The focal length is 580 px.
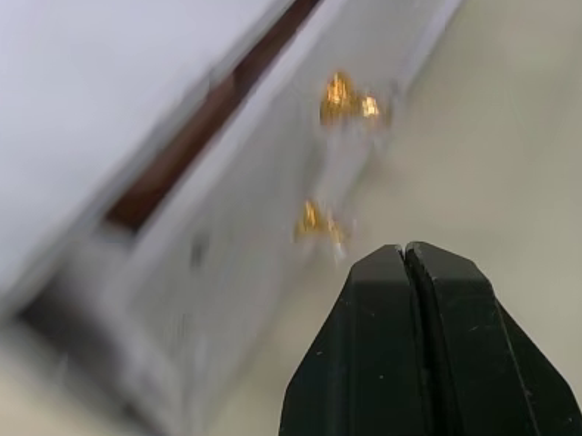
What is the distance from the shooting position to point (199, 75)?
115 millimetres

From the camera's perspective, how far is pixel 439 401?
2.37 inches

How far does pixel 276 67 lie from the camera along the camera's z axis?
0.123 metres

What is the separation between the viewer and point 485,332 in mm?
65

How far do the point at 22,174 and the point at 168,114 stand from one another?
0.027 m

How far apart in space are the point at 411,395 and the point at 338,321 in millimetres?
14

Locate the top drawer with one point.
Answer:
(249, 87)

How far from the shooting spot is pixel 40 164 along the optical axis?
0.348 feet

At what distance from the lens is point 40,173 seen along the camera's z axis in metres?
0.105

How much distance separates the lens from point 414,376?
0.198ft

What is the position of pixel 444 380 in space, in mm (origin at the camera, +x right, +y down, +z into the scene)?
(17, 18, 61)

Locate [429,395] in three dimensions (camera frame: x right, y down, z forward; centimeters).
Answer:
(1.5, 1.9, 6.2)

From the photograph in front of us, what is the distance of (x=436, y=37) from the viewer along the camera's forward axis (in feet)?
0.851
